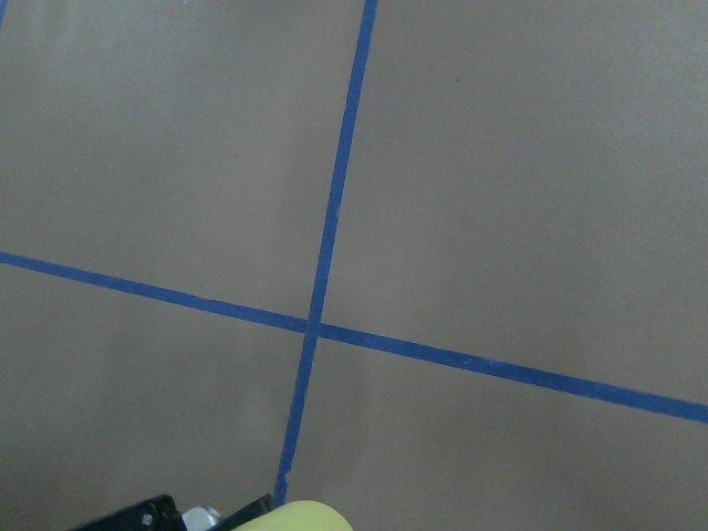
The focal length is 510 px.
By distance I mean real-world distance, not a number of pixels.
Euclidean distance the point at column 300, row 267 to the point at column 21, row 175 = 29.9 cm
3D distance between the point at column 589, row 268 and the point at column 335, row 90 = 21.6 cm
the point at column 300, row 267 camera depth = 37.1 cm
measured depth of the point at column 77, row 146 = 45.4 cm
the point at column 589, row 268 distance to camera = 31.0 cm
